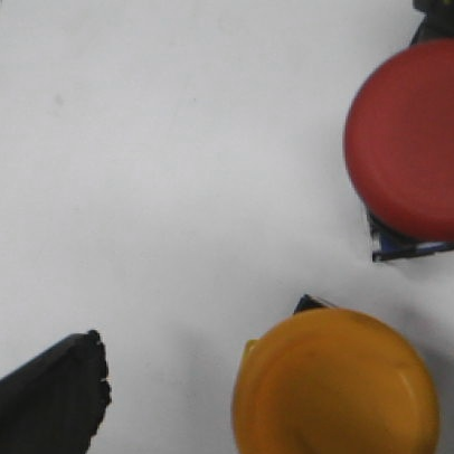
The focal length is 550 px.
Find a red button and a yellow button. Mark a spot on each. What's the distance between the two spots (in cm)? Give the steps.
Red button: pixel (450, 129), depth ≈ 10.1 cm
Yellow button: pixel (336, 414), depth ≈ 10.0 cm
Gap across the image ≈ 5.6 cm
Depth gap = 10.1 - 10.0 = 0.1 cm
Straight-line distance = √(gap across the image² + depth gap²) = √(5.6² + 0.1²) = 5.6 cm
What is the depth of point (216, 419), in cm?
17.6
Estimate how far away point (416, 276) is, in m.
0.173
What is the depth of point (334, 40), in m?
0.183
